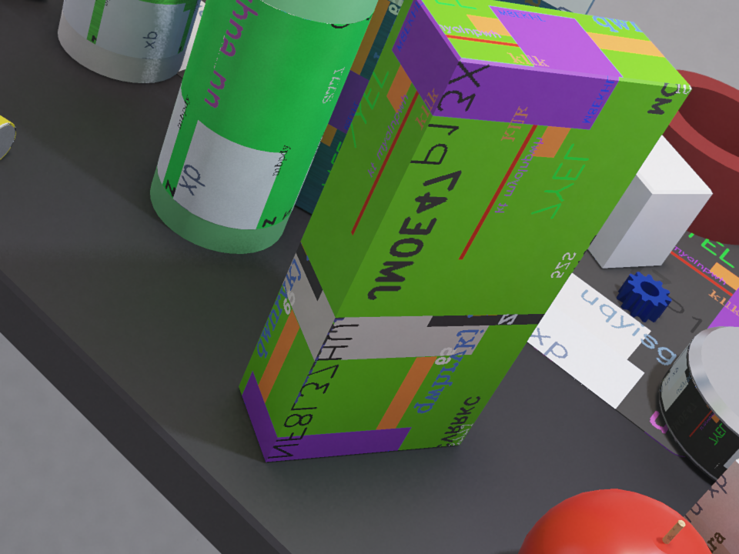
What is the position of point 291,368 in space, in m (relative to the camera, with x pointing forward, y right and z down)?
(0.390, -0.028, 0.032)

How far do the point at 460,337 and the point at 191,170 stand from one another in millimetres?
146

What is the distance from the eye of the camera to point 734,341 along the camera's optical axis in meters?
0.52

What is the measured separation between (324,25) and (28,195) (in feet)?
0.50

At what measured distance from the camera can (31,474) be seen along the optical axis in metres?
1.35

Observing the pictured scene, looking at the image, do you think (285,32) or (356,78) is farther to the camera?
(356,78)

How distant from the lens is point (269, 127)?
1.458 ft

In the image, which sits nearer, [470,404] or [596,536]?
[596,536]

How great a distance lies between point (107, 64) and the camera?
54.8cm

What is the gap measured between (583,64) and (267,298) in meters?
0.20

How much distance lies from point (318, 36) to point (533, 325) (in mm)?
137

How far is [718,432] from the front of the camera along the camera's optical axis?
18.87 inches

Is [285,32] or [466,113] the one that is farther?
[285,32]

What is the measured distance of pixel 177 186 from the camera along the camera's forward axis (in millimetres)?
474

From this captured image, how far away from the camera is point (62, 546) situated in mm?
1298

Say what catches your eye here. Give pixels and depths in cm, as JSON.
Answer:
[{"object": "gear", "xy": [643, 297], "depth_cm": 55.9}]

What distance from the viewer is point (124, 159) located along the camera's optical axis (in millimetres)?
510

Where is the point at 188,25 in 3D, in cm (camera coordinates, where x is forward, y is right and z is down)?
(55.6, -9.2, -12.8)
